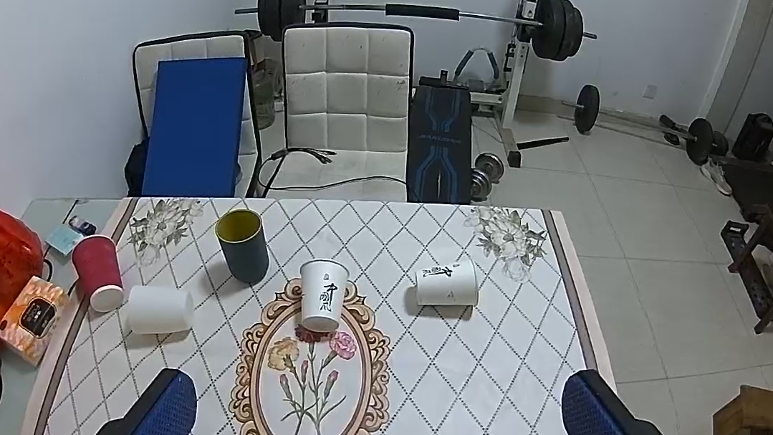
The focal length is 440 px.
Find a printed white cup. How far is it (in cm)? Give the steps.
Location: (443, 284)
Endpoints: (415, 285), (477, 281)
Size in pixels = sqrt((477 - 415)^2 + (285 - 281)^2) = 62 px
Actual size ≈ 9.0 cm
Depth = focal length * actual size / size in pixels = 440 * 9.0 / 62 = 63.9 cm
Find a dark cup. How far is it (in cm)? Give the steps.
Location: (240, 236)
Endpoints: (234, 210), (252, 284)
Size in pixels = sqrt((252 - 234)^2 + (284 - 210)^2) = 76 px
Actual size ≈ 12.0 cm
Depth = focal length * actual size / size in pixels = 440 * 12.0 / 76 = 69.5 cm
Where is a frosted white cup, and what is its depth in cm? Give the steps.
Location: (324, 278)
Endpoints: (324, 259), (324, 332)
Size in pixels = 332 - 259 = 73 px
Actual size ≈ 10.4 cm
Depth = focal length * actual size / size in pixels = 440 * 10.4 / 73 = 62.7 cm
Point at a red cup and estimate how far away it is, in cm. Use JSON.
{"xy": [97, 261], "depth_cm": 61.9}
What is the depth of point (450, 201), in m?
1.778
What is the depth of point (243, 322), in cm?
64.1
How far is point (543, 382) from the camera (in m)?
0.586
